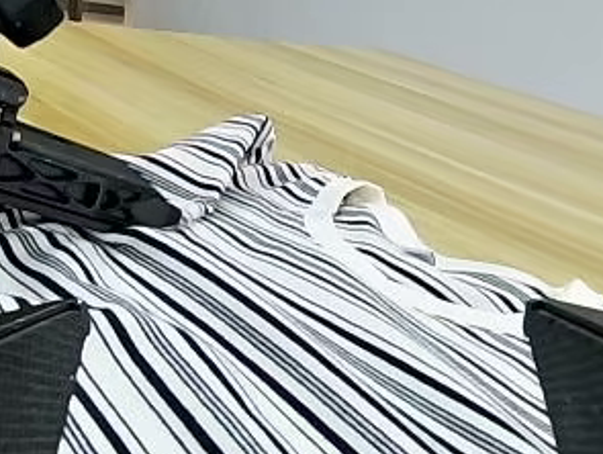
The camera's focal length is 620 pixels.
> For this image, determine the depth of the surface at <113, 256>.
~25.8 cm.
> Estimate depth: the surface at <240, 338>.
~22.0 cm.
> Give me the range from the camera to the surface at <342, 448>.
~17.8 cm.
